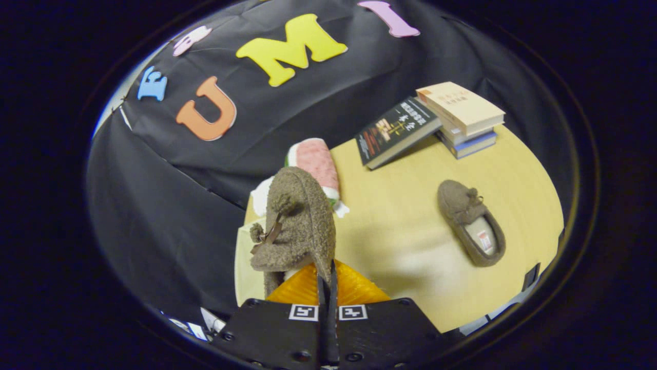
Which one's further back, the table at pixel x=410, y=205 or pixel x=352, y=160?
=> pixel x=352, y=160
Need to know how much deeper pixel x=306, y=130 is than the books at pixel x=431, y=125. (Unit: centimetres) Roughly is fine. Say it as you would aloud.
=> thirty-four centimetres
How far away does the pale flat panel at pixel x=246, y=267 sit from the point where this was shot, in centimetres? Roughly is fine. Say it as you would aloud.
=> thirty-four centimetres
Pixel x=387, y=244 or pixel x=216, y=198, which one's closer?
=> pixel x=387, y=244
